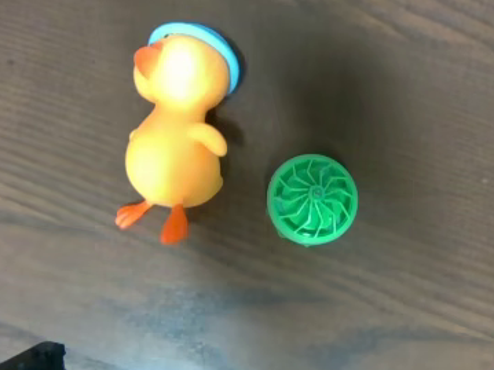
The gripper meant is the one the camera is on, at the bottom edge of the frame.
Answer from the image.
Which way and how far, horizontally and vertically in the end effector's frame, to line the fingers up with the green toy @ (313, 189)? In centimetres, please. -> To line the gripper up with the green toy @ (313, 189) in its own frame, it should move 2.2 centimetres right and 2.7 centimetres down.
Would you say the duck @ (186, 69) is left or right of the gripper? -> Left, I think.
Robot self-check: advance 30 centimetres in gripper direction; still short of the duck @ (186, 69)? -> No
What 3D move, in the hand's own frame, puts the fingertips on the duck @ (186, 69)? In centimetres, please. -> The TCP reaches the duck @ (186, 69) after a tool-frame translation of 4.6 centimetres left, 3.5 centimetres up and 17.4 centimetres forward.
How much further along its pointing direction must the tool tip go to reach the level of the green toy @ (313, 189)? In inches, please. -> Around 6.2 inches forward.
